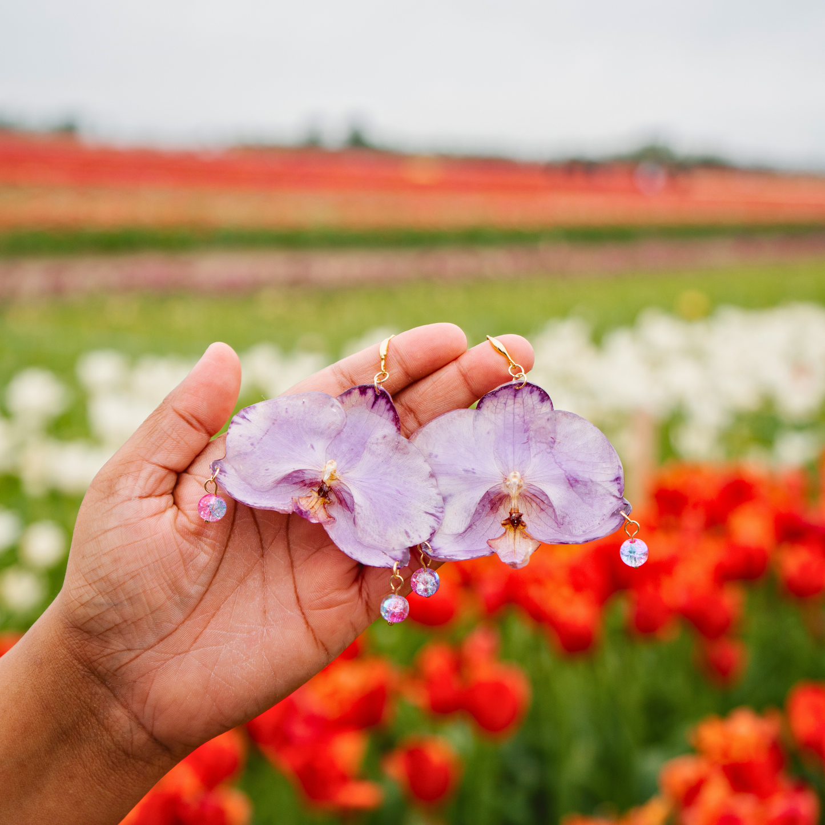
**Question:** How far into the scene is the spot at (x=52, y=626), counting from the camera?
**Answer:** In this image, the depth of the spot at (x=52, y=626) is roughly 35.3 cm.

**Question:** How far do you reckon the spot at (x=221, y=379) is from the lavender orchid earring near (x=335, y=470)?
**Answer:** Taking depth into account, the spot at (x=221, y=379) and the lavender orchid earring near (x=335, y=470) are 5.0 cm apart.

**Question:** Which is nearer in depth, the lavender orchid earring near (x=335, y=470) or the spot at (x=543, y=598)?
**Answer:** Between the spot at (x=543, y=598) and the lavender orchid earring near (x=335, y=470), the nearer to the camera turns out to be the lavender orchid earring near (x=335, y=470).

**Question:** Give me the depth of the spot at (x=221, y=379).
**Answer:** The distance from the camera to the spot at (x=221, y=379) comes out to 35.5 cm.

